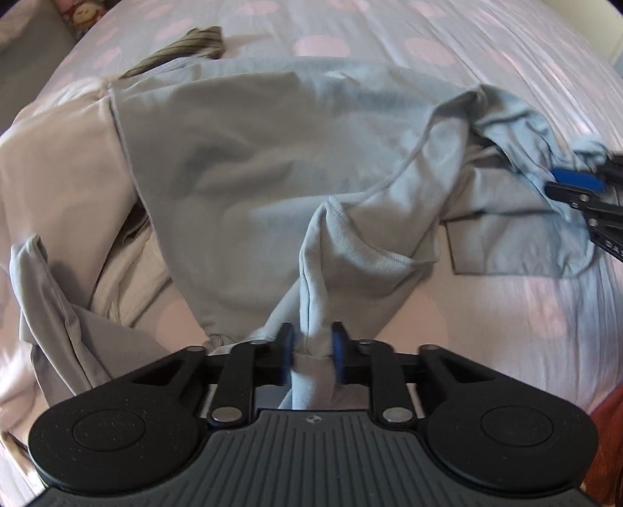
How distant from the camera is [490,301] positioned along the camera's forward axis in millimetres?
196

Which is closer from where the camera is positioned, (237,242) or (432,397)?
(432,397)

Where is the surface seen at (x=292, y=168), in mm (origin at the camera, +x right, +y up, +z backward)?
(-16, 72, -224)

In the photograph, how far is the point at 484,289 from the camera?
198mm

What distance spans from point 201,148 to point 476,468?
9.33 inches

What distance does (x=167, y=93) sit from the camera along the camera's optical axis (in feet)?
0.608

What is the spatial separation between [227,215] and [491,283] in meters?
0.215

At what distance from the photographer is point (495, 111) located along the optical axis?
0.688 feet

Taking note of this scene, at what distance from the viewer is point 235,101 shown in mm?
213

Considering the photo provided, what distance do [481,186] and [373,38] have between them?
0.255 meters

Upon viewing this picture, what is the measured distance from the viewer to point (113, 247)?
0.188 m

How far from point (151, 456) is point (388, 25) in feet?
1.615

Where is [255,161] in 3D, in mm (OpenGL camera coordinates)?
(-45, 78, -222)

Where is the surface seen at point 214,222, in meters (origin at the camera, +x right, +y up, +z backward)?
(-0.073, 0.027, -0.209)

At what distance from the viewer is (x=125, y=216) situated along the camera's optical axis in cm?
18.5

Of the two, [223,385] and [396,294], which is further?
[396,294]

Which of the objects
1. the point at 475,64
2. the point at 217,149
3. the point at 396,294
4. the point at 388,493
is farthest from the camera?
the point at 475,64

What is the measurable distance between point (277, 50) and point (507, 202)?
0.312m

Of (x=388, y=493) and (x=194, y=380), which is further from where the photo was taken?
(x=194, y=380)

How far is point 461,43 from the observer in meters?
0.305

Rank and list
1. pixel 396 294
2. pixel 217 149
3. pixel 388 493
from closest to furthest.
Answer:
pixel 388 493 → pixel 396 294 → pixel 217 149

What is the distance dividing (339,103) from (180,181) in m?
0.154

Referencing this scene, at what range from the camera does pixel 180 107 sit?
19.0cm
